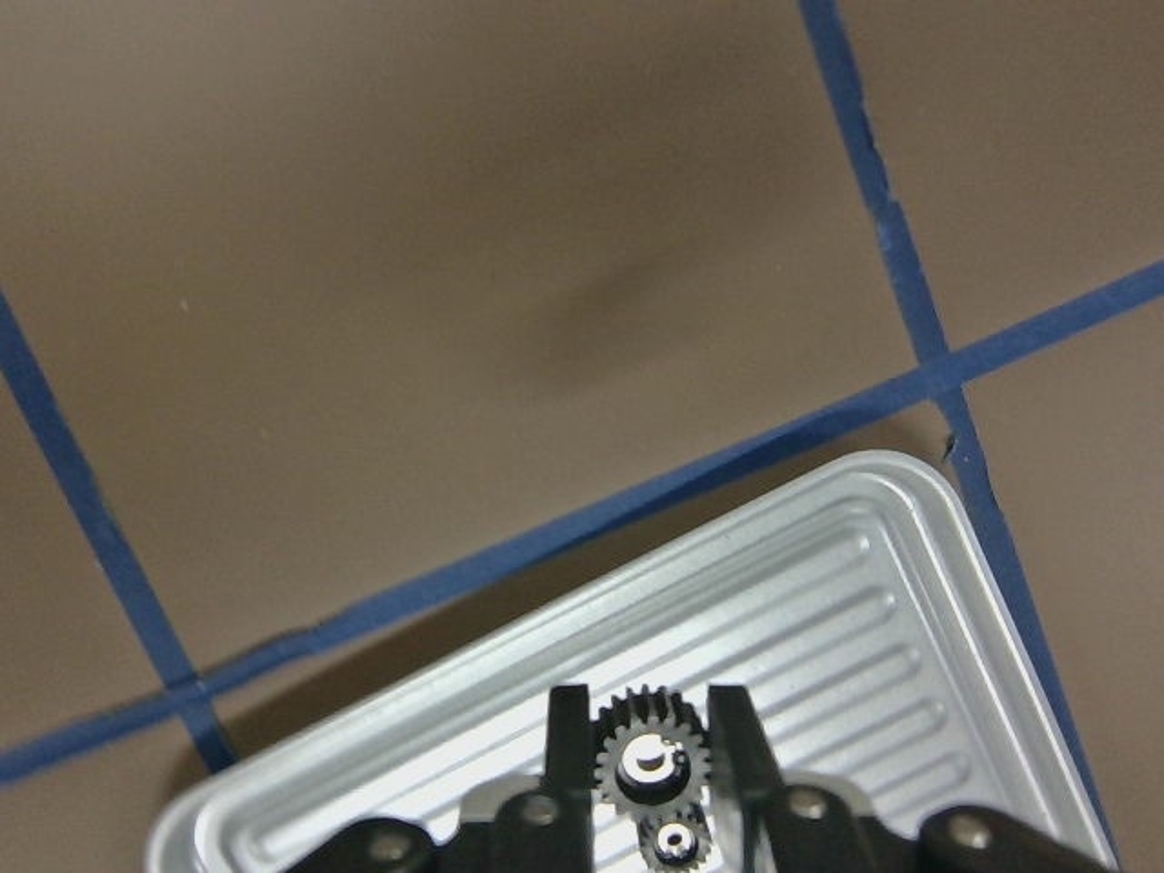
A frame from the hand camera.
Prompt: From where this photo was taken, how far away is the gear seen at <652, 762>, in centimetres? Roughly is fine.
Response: 14

